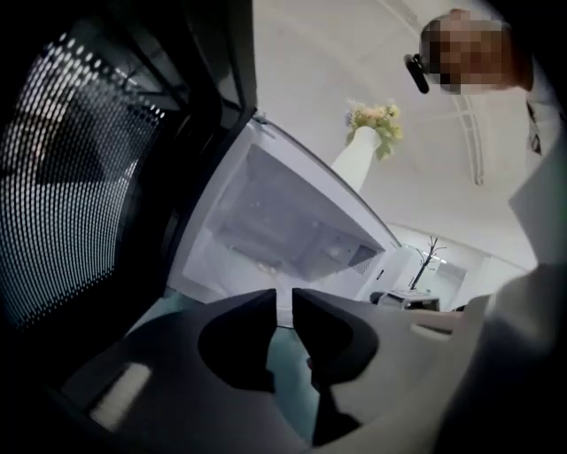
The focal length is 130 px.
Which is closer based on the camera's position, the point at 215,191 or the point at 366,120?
the point at 215,191

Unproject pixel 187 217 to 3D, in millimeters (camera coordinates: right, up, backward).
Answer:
(-92, 7, -108)

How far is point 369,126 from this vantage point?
10.40 inches

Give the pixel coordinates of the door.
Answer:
(80,176)

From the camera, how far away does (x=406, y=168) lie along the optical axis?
238.0 cm

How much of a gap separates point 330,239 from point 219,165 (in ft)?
1.081

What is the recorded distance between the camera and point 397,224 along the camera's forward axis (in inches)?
100.52

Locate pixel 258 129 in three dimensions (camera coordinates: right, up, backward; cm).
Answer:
(-2.9, 9.9, -12.1)

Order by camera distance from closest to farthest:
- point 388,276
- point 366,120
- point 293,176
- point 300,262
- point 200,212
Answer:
point 200,212
point 293,176
point 388,276
point 366,120
point 300,262

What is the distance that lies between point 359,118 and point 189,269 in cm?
48.1

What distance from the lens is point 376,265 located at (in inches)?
8.56

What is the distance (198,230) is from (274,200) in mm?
286

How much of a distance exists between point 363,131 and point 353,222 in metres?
0.269

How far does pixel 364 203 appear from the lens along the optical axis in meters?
0.174

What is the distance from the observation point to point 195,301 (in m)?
0.148

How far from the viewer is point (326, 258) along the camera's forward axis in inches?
13.45

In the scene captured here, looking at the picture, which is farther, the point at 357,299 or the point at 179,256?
the point at 357,299

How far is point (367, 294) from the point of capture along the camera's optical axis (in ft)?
0.742
